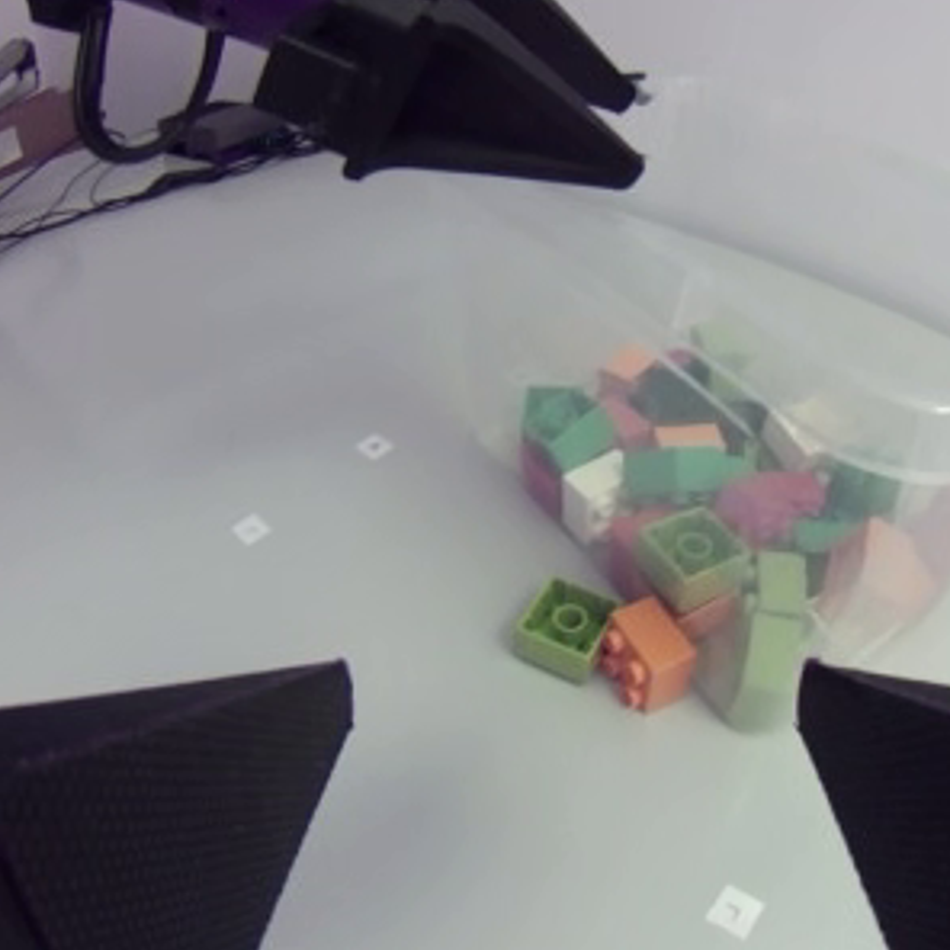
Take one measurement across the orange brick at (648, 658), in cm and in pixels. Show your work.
Physical span ≈ 4.2 cm
Opposite edges: (614, 610), (677, 699)
Apparent span = √((677 - 614)² + (699 - 610)²) = 109 px
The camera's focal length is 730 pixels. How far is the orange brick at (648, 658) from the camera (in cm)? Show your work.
Distance from the camera = focal length · physical span / apparent span = 730 · 4.2 / 109 = 28.1 cm
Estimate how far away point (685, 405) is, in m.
0.225
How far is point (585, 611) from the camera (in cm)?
29.8
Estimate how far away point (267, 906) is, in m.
0.073
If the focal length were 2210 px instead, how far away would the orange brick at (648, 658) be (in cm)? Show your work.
Distance from the camera = focal length · physical span / apparent span = 2210 · 4.2 / 109 = 85.2 cm
